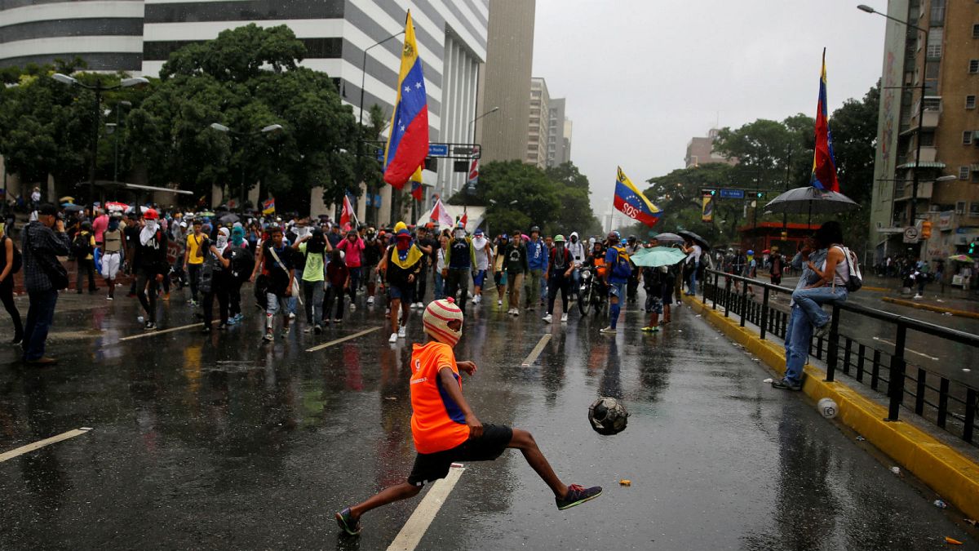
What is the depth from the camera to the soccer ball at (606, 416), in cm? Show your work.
Edges: (587, 415), (629, 415)
Real span parallel to the image plane ≈ 24.2 cm
Span in pixels = 629 - 587 = 42 px
Focal length ≈ 810 px
Distance from the camera = focal length × real span / span in pixels = 810 × 24.2 / 42 = 466.7 cm
